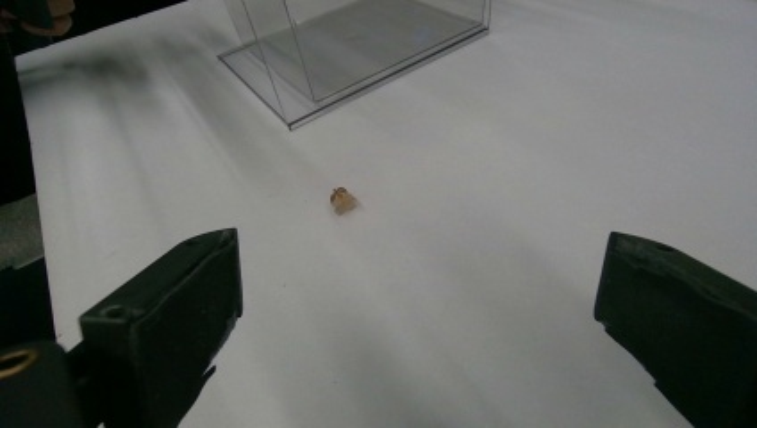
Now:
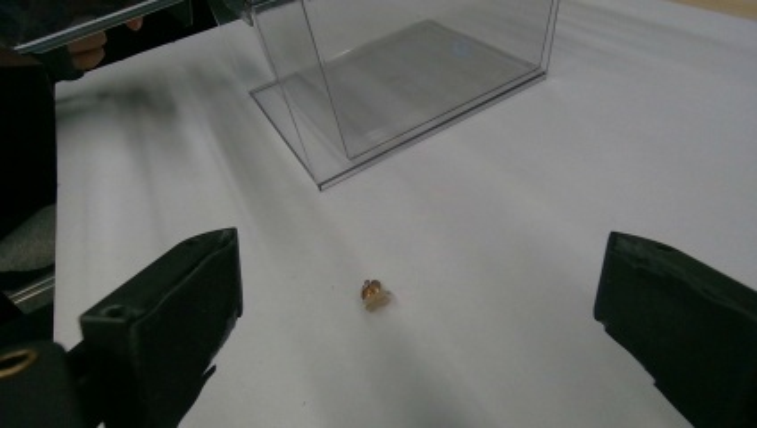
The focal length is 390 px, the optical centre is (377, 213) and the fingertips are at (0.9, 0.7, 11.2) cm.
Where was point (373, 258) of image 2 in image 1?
[340, 176]
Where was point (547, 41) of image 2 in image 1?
[486, 4]
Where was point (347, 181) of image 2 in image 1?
[314, 121]
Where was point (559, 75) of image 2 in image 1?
[501, 31]
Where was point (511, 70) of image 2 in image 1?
[456, 27]
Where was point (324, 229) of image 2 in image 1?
[295, 159]
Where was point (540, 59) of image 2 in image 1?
[481, 17]
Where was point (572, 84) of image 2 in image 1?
[513, 38]
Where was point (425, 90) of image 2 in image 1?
[381, 45]
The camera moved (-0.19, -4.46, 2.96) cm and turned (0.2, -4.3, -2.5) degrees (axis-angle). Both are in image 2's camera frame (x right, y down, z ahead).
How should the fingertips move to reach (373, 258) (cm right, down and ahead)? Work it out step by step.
Same point in image 1: (340, 176)
Lens distortion: small
With the camera's turn undone = (340, 176) rotated by (-0.2, 4.3, 2.5) degrees = (371, 177)
Disparity in y = 177 − 258 = -81 px
Pixels from centre = 177 − 213 = -36 px
Depth = (focal length × move down − pixels from centre × move ahead) ÷ disparity = (390 × (-4.46) − (-36) × 2.96) ÷ (-81) = (-1739.4 − (-106.56)) ÷ (-81) = -1632.84 ÷ (-81) = 20.2 cm
Right of the camera = (x − centre x) × depth ÷ focal length = (373 − 377) × 20.2 ÷ 390 = -0.2 cm
Down from the camera = (y − centre y) × depth ÷ focal length = (258 − 213) × 20.2 ÷ 390 = 2.3 cm
Offset = (right, down, depth) − fingertips = (-0.2, 2.3, 20.2) − (0.9, 0.7, 11.2) = (-1.1, 1.6, 9.0) cm
If I closed now, would that point be between the fingertips? no
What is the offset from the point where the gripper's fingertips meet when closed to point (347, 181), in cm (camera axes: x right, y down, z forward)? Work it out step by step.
Same point in image 1: (314, 121)
Lens distortion: small
With the camera's turn undone = (314, 121) rotated by (-0.2, 4.3, 2.5) degrees = (348, 121)
Disparity in y = 121 − 181 = -60 px
Pixels from centre = 121 − 213 = -92 px
Depth = (focal length × move down − pixels from centre × move ahead) ÷ disparity = (390 × (-4.46) − (-92) × 2.96) ÷ (-60) = (-1739.4 − (-272.32)) ÷ (-60) = -1467.08 ÷ (-60) = 24.5 cm
Right of the camera = (x − centre x) × depth ÷ focal length = (347 − 377) × 24.5 ÷ 390 = -1.9 cm
Down from the camera = (y − centre y) × depth ÷ focal length = (181 − 213) × 24.5 ÷ 390 = -2.0 cm
Offset = (right, down, depth) − fingertips = (-1.9, -2.0, 24.5) − (0.9, 0.7, 11.2) = (-2.8, -2.7, 13.3) cm
If I closed now, would that point be between the fingertips? no
